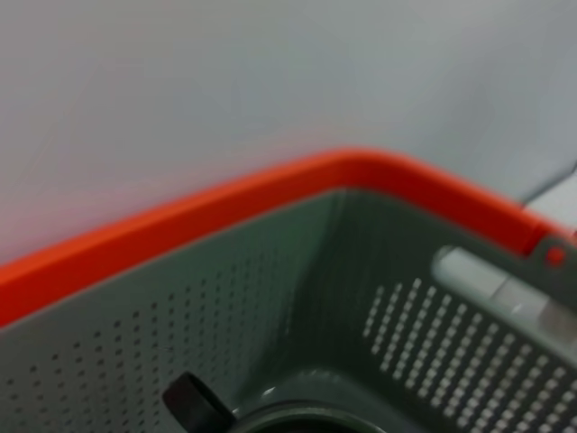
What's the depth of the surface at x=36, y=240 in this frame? 23.3 centimeters
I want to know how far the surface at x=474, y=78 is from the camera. 42.6 centimeters
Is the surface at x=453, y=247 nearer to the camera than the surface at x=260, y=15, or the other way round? the surface at x=260, y=15
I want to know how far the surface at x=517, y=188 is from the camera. 62.7 centimeters
